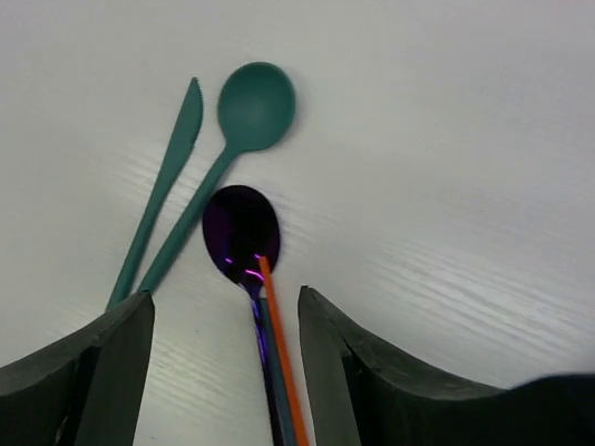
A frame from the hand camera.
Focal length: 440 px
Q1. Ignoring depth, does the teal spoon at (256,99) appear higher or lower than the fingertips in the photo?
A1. In the photo, the teal spoon at (256,99) appears higher than the fingertips.

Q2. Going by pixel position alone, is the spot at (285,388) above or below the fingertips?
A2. In the photo, the spot at (285,388) is below the fingertips.

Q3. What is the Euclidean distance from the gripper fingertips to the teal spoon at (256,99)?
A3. Measured from the fingertips, the teal spoon at (256,99) is 11.6 cm away.

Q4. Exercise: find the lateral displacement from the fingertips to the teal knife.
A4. Compared with the fingertips, the teal knife sits off to the side by 2.3 cm to the left.

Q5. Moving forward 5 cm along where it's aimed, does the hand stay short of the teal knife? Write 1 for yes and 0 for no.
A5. 1

